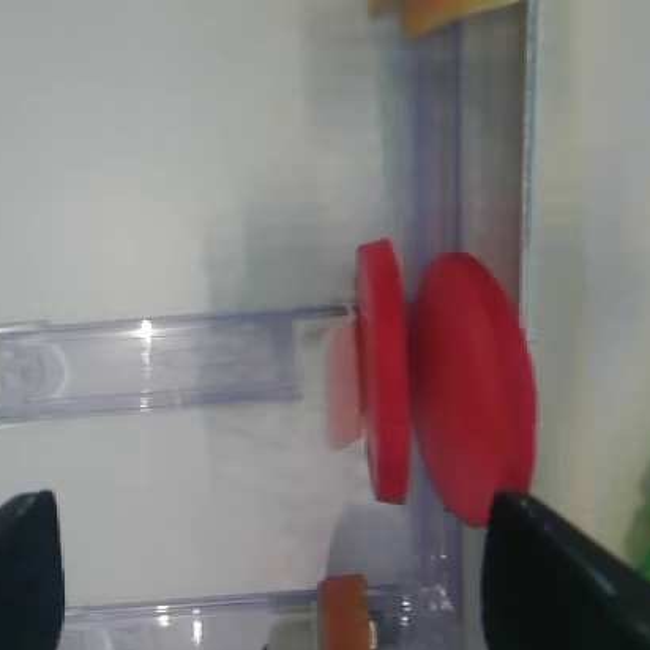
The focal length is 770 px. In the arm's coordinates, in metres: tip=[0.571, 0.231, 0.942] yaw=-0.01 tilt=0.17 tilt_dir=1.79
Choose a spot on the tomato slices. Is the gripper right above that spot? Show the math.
Tomato slices: pixel (440, 381)
Where the gripper would land: (284, 328)
Gap right in the picture: about 0.045 m
Gap up in the picture: about -0.004 m
Picture right, in the arm's axes = (cos(yaw), sin(yaw)) = (cos(-0.01), sin(-0.01)) = (1.000, -0.010)
Picture up, in the arm's axes = (-sin(yaw), cos(yaw)) = (0.010, 1.000)
Move = gap right * picture right + gap up * picture up = 0.045 * (1.000, -0.010) + (-0.004) * (0.010, 1.000) = (0.045, -0.004) m
Target = tip + move = (0.571, 0.231) + (0.045, -0.004) = (0.616, 0.227) m
Length of the move = sqrt(0.045^2 + (-0.004)^2) = 0.045 m
Lined up (within 0.02 m)? 0.045 >= 0.02, so no
